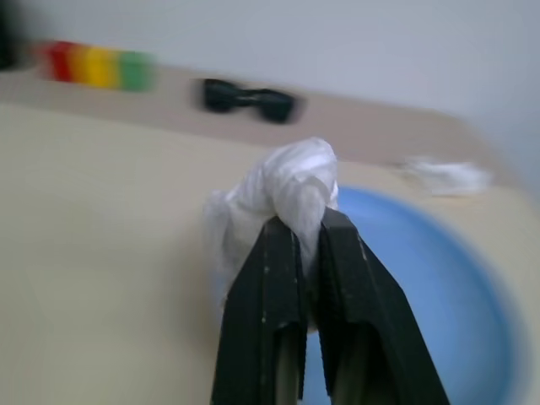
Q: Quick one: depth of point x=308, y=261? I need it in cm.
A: About 7.3 cm from the camera.
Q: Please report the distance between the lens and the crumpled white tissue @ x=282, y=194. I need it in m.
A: 0.084 m.
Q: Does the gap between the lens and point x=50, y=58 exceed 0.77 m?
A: nope
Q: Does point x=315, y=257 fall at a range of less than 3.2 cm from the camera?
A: nope
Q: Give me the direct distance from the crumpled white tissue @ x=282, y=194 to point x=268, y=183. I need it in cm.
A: Straight line: 1.2 cm.
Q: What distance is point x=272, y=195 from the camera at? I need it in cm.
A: Looks like 9.0 cm.
